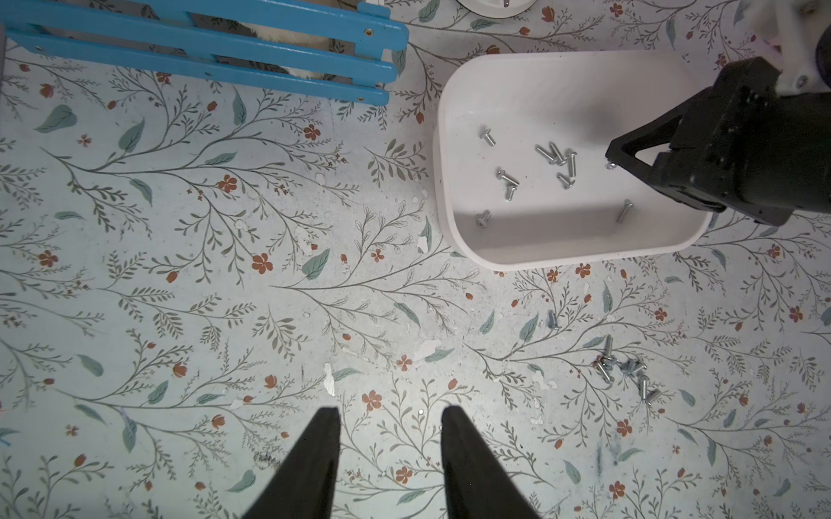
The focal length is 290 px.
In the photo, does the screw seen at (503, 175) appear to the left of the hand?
no
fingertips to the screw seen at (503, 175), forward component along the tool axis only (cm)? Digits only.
23.5
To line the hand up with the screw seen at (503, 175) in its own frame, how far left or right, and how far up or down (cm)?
right: 10.7, up: 2.5
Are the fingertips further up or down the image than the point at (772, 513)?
up
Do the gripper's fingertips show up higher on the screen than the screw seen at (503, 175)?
no
